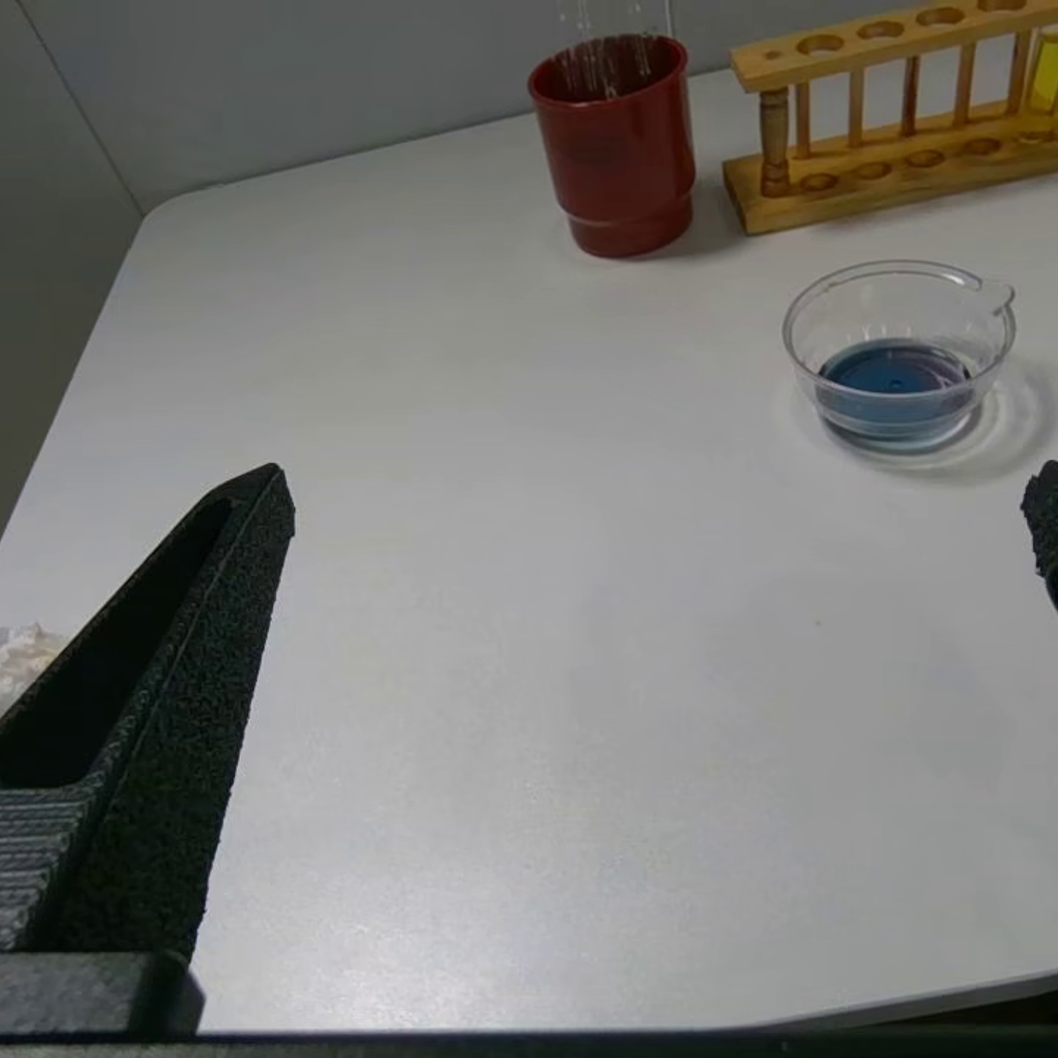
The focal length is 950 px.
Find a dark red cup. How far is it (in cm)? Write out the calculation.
Position in the image: (616, 137)
Endpoints: (547, 151), (690, 141)
Apparent span = √((690 − 547)² + (151 − 141)²) = 143 px
Physical span ≈ 7.2 cm
Depth = focal length × physical span / apparent span = 950 × 7.2 / 143 = 47.8 cm
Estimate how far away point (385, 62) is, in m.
0.639
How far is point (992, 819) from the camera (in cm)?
27.4
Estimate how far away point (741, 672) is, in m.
0.325
